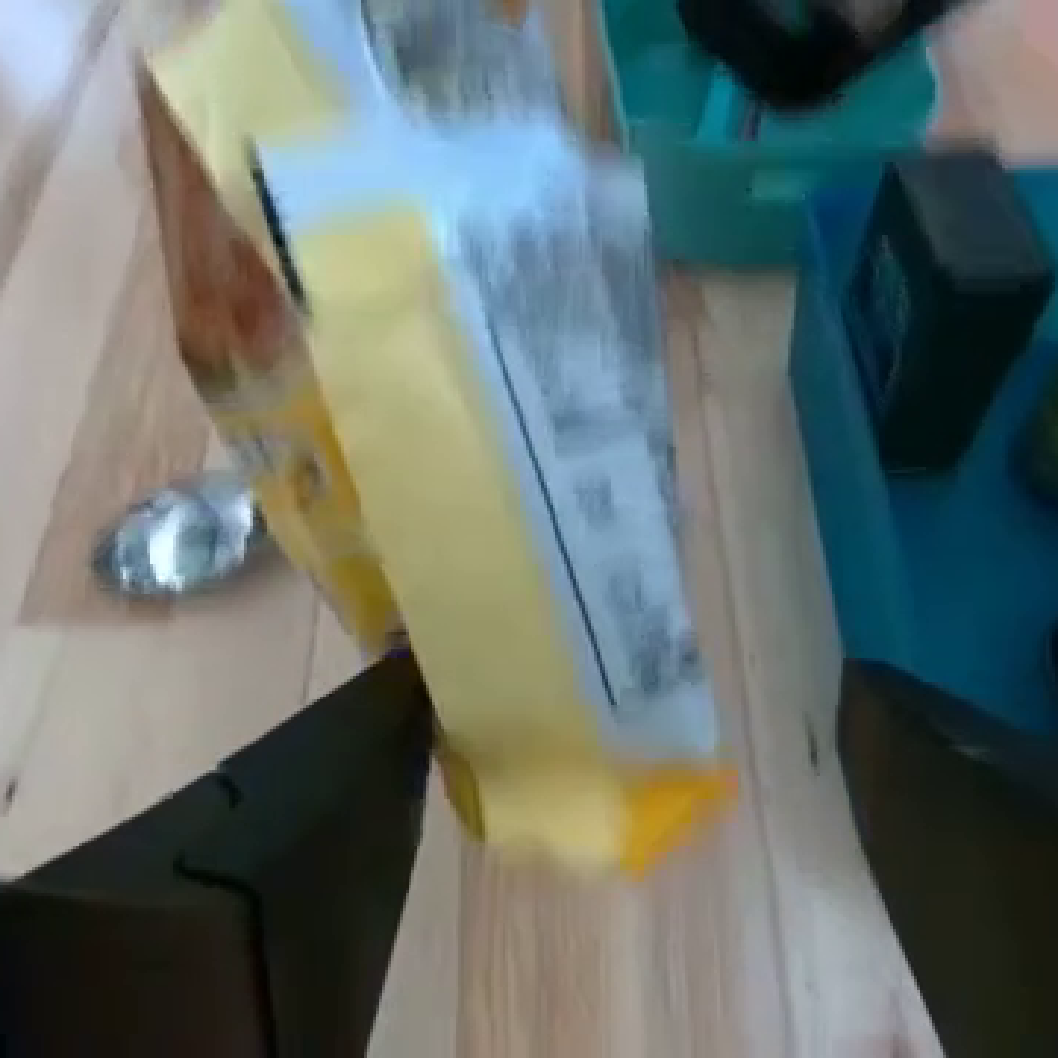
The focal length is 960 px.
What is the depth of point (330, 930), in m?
0.073
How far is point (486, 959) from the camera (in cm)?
23.0
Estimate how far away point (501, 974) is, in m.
0.228
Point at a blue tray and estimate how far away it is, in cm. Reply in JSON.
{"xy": [956, 559], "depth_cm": 28.7}
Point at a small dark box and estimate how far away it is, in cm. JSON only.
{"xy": [956, 268], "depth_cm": 23.3}
